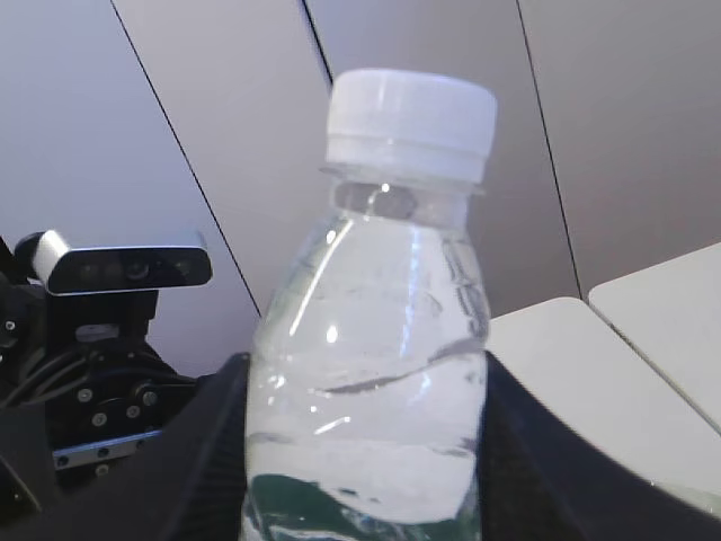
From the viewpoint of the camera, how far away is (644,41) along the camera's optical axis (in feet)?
3.926

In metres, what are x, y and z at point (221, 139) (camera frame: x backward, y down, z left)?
(-1.266, -0.251, 0.324)

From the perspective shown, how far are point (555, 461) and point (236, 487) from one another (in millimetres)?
53

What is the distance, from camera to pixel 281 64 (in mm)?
1179

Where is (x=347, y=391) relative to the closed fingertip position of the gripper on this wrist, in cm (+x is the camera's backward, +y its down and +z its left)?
(3.2, -0.2, 0.1)

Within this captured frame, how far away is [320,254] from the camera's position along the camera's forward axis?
99 mm

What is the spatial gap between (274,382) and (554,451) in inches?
1.78

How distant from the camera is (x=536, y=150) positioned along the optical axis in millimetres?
1294

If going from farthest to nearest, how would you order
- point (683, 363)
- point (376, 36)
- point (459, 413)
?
point (376, 36)
point (683, 363)
point (459, 413)

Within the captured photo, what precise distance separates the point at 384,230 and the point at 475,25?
3.938 ft

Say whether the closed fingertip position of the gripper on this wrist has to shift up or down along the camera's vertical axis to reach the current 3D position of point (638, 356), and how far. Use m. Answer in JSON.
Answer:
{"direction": "down", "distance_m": 0.095}

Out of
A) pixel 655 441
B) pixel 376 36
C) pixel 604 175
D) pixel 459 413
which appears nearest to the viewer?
pixel 459 413

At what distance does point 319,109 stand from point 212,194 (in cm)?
33.6

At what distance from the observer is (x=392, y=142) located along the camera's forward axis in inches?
3.71

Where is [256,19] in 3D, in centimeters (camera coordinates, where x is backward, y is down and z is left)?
(-114.4, -47.2, 22.0)

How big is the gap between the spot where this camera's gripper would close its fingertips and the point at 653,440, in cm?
50.3

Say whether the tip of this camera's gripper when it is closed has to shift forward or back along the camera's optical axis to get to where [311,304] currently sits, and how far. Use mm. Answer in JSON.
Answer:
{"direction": "back", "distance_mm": 26}

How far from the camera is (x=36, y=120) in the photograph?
47.07 inches

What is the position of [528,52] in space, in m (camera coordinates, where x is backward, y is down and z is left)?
(-1.212, -0.429, -0.361)

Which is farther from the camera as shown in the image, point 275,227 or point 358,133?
point 275,227

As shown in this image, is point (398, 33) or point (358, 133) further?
point (398, 33)

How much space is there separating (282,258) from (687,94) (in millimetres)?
1002

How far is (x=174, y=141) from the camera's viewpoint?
1.268 metres

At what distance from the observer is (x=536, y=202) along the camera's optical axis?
134.1 centimetres

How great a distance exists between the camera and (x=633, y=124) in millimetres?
1267

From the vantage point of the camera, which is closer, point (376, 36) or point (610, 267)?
point (376, 36)

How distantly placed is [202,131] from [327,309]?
1.254m
